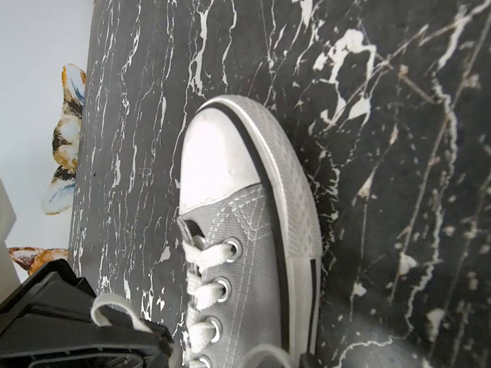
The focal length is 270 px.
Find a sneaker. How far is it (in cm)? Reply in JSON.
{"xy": [247, 208], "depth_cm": 11.5}
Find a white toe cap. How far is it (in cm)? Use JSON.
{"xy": [218, 166], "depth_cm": 12.5}
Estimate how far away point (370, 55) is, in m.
0.12
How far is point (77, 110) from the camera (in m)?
0.58
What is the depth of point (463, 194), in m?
0.09
